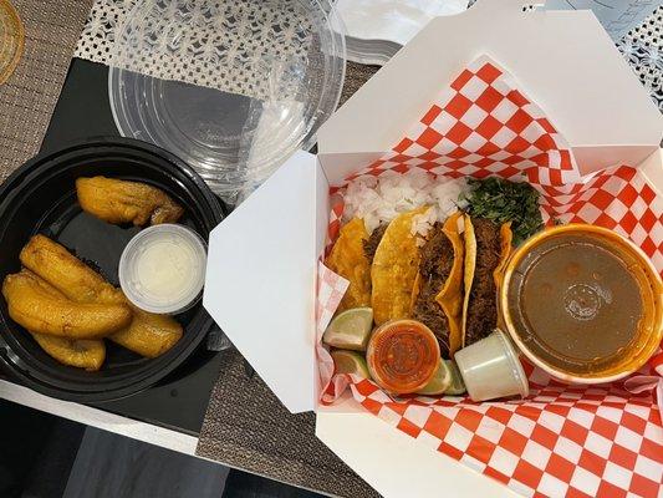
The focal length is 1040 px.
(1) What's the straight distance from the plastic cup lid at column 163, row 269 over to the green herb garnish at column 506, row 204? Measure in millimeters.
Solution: 243mm
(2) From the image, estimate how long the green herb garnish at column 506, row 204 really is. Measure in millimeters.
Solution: 58mm
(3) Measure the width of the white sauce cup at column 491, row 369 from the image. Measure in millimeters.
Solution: 49mm
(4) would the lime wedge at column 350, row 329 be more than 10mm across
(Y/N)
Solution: Y
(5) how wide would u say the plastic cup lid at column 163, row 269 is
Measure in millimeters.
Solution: 66mm
